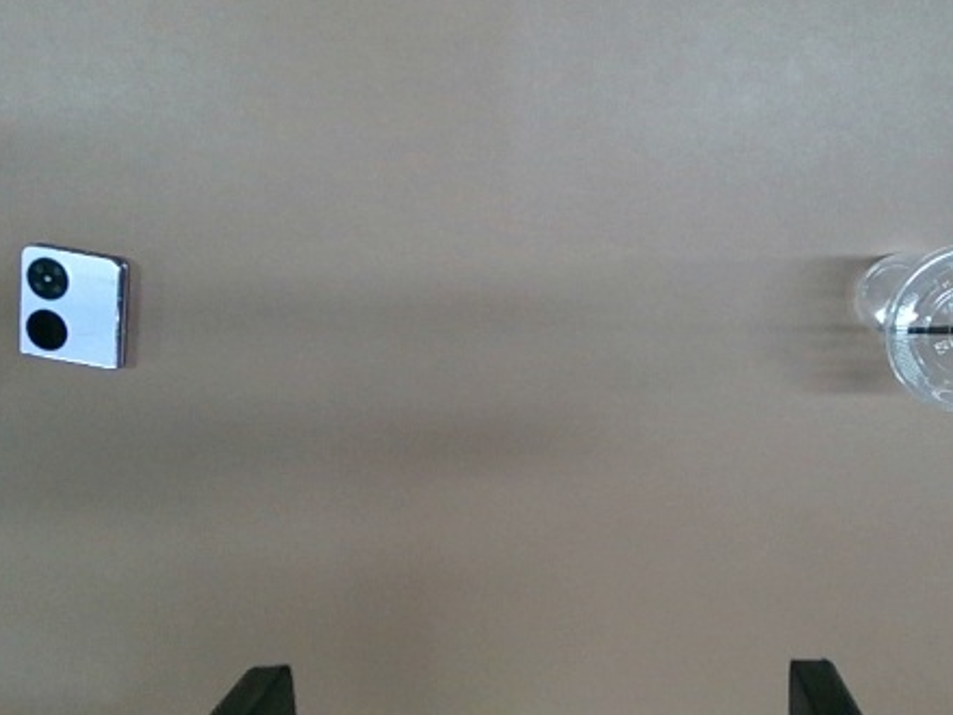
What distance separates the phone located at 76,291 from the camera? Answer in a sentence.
The distance between the lens and the phone located at 76,291 is 62.2 centimeters.

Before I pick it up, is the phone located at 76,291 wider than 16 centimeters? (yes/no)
No

